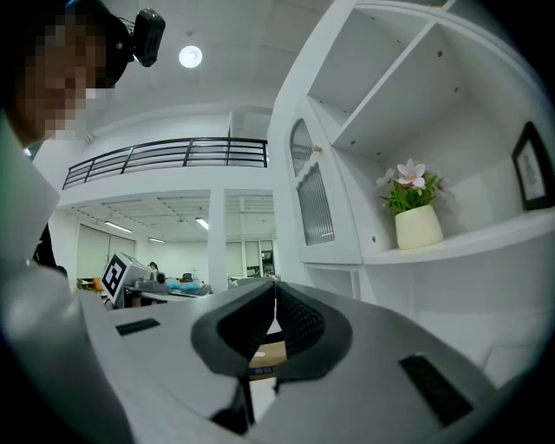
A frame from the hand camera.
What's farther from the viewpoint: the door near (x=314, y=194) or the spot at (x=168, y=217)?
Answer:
the spot at (x=168, y=217)
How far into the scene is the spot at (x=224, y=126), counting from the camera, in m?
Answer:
2.709 metres
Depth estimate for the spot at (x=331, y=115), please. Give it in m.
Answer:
0.394 metres
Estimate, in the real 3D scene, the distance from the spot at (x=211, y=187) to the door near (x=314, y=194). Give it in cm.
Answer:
190.2 centimetres
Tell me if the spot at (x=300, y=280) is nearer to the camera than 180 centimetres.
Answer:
yes
